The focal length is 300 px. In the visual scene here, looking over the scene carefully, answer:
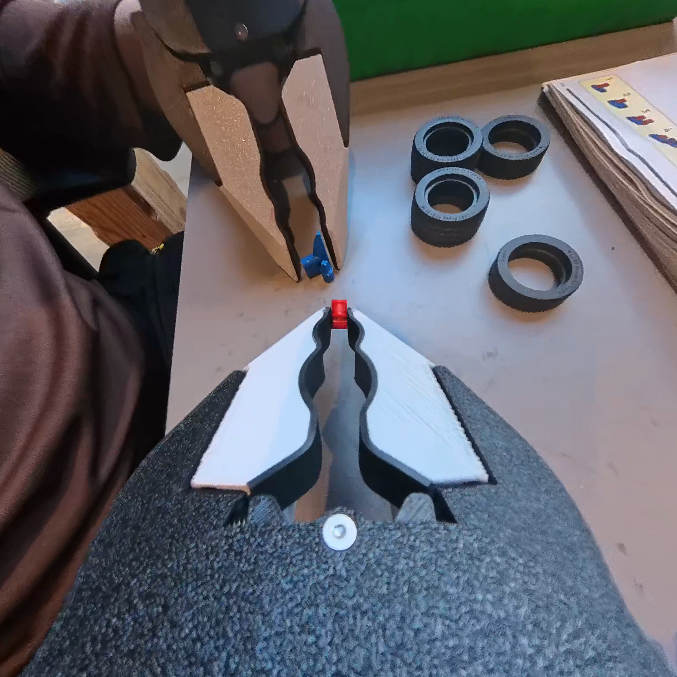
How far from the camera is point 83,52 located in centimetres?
21.4

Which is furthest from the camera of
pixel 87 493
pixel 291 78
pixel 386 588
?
pixel 87 493

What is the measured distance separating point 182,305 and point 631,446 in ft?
0.843

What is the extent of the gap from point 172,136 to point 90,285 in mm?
154

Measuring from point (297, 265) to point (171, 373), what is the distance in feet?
0.330

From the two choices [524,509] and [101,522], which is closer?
[524,509]

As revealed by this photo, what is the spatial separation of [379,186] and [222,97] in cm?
10.8

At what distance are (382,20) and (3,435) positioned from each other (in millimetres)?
366

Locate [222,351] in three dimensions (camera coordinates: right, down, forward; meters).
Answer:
(-0.071, 0.009, 0.182)

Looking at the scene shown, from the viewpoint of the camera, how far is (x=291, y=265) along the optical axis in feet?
0.584

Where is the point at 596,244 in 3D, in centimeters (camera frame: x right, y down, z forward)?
(15.0, -5.5, 17.2)

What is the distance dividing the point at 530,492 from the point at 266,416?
63mm

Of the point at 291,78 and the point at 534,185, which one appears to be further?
the point at 534,185

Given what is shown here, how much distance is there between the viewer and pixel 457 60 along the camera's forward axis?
0.247 meters

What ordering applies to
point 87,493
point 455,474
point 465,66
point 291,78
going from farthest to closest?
point 465,66 > point 87,493 > point 291,78 > point 455,474

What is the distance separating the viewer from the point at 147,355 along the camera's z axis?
272 mm

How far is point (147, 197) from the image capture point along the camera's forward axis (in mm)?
740

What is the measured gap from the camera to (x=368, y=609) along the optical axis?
4.2cm

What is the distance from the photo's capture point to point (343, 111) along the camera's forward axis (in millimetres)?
154

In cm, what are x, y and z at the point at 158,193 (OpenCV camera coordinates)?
(-47.3, -37.8, 79.0)

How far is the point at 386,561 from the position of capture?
0.156ft

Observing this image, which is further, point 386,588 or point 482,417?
point 482,417

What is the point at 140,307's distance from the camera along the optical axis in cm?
30.9
